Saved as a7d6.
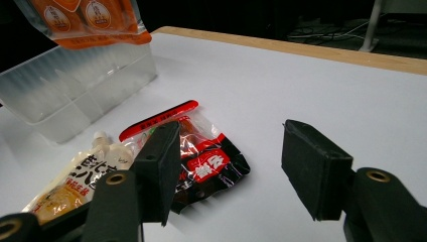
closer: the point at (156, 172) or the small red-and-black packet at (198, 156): The point at (156, 172).
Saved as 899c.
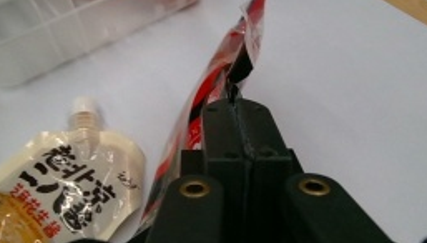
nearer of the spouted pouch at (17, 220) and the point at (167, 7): The spouted pouch at (17, 220).
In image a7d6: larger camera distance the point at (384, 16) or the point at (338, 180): The point at (384, 16).
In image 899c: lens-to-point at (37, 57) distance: 274 mm.
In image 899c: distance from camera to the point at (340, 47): 326 mm.
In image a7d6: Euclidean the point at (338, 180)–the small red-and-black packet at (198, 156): 183 mm.
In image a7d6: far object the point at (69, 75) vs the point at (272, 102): The point at (69, 75).
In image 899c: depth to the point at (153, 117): 273 mm.
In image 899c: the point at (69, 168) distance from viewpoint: 230 mm.
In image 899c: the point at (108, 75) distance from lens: 297 mm.
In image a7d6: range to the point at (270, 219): 191 mm.
